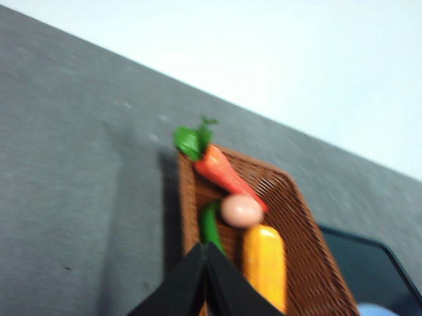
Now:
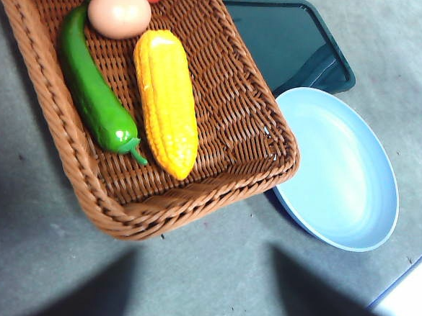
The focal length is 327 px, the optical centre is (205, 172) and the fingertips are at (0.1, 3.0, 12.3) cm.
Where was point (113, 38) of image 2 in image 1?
[231, 226]
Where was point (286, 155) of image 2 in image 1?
out of view
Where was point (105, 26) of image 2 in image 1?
[228, 217]
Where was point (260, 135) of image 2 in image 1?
out of view
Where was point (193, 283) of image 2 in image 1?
out of view
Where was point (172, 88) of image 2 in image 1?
[271, 266]
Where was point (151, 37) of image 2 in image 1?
[260, 229]
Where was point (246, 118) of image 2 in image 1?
[327, 314]
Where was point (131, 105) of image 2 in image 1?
[236, 270]
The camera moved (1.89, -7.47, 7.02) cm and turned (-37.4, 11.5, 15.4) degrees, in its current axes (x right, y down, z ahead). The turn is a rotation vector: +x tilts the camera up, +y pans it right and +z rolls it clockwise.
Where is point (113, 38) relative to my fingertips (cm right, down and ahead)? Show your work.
Same point in image 1: (231, 226)
Lens distortion: small
With the camera's turn undone = (231, 226) rotated by (37.4, -11.5, -15.4) degrees = (145, -1)
Parallax in y = -1 - 38 = -39 px
Pixels from centre = -1 - 172 = -173 px
Depth = (focal length * move down - pixels from centre * move ahead) / parallax = (327 * (-7.47) - (-173) * 7.02) / (-39) = (-2442.69 - (-1214.46)) / (-39) = -1228.23 / (-39) = 31.5 cm
Right of the camera = (x - centre x) * depth / focal length = (113 - 205) * 31.5 / 327 = -8.9 cm
Down from the camera = (y - centre y) * depth / focal length = (38 - 172) * 31.5 / 327 = -12.9 cm
From the fingertips = (right, down, depth) - fingertips = (-8.9, -12.9, 31.5) - (0.1, 3.0, 12.3) = (-9.0, -15.9, 19.2) cm
If I closed now, would that point be between the fingertips? no
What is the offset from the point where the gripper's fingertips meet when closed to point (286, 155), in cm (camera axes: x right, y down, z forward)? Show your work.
Same point in image 1: out of view, so can't triangulate
Estimated depth: about 30.0 cm
Right of the camera = (x - centre x) * depth / focal length = (286 - 205) * 30.0 / 327 = 7.4 cm
Down from the camera = (y - centre y) * depth / focal length = (155 - 172) * 30.0 / 327 = -1.6 cm
From the fingertips = (right, down, depth) - fingertips = (7.4, -1.6, 30.0) - (0.1, 3.0, 12.3) = (7.3, -4.6, 17.7) cm
If I closed now, would that point be between the fingertips? no
